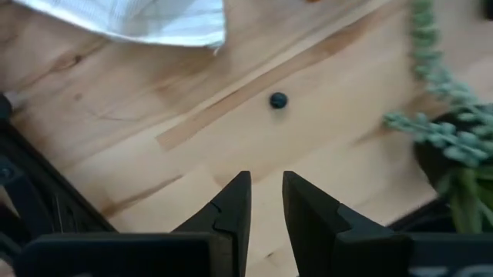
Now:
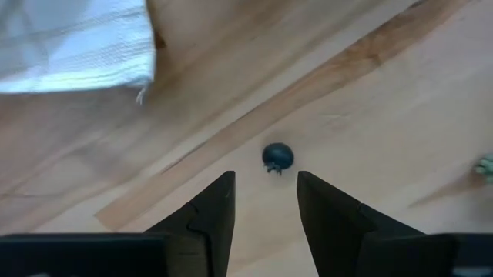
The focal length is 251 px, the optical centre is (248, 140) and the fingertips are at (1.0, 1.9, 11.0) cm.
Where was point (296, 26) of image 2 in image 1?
[291, 29]
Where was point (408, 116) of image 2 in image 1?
[347, 85]
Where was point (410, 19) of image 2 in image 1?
[347, 32]
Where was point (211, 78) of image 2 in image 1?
[246, 51]
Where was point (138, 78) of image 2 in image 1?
[216, 42]
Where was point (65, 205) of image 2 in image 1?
[139, 128]
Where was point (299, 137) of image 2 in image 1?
[291, 90]
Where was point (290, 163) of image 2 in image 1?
[286, 103]
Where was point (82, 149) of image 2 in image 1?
[162, 87]
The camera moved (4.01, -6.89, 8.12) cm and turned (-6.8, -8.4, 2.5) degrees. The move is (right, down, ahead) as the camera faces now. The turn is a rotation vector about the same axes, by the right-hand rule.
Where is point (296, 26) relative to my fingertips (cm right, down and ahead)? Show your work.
In image 1: (291, 29)
Lens distortion: small
Without the rotation = (291, 29) rotated by (6.8, 8.4, -2.5) degrees = (328, -17)
Parallax in y = -17 - 26 = -43 px
Pixels from centre = -17 - 140 = -157 px
Depth = (focal length * move down - pixels from centre * move ahead) / parallax = (251 * (-6.89) - (-157) * 8.12) / (-43) = (-1729.39 - (-1274.84)) / (-43) = -454.55 / (-43) = 10.6 cm
Right of the camera = (x - centre x) * depth / focal length = (296 - 248) * 10.6 / 251 = 2.0 cm
Down from the camera = (y - centre y) * depth / focal length = (26 - 140) * 10.6 / 251 = -4.8 cm
From the fingertips = (right, down, depth) - fingertips = (2.0, -4.8, 10.6) - (1.0, 1.9, 11.0) = (1.0, -6.7, -0.4) cm
Would the fingertips close on that exact spot? no
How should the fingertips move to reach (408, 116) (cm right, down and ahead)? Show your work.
In image 1: (347, 85)
Lens distortion: small
Without the rotation = (347, 85) rotated by (6.8, 8.4, -2.5) degrees = (394, 42)
Parallax in y = 42 - 116 = -74 px
Pixels from centre = 42 - 140 = -98 px
Depth = (focal length * move down - pixels from centre * move ahead) / parallax = (251 * (-6.89) - (-98) * 8.12) / (-74) = (-1729.39 - (-795.76)) / (-74) = -933.63 / (-74) = 12.6 cm
Right of the camera: about 8.2 cm
Down from the camera: about -1.2 cm
From the fingertips = (right, down, depth) - fingertips = (8.2, -1.2, 12.6) - (1.0, 1.9, 11.0) = (7.2, -3.1, 1.6) cm
Would the fingertips close on that exact spot? no
